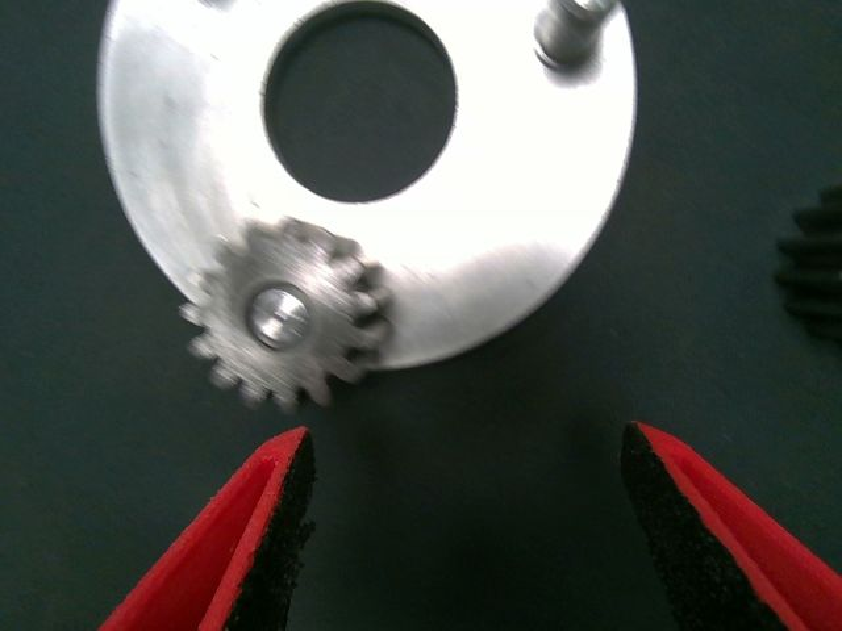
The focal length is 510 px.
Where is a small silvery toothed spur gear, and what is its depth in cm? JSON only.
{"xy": [287, 312], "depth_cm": 11.1}
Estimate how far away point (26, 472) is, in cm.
15.3
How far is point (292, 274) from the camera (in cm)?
11.0
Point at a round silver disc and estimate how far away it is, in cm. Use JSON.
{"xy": [483, 237], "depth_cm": 13.0}
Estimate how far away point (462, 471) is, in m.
0.144
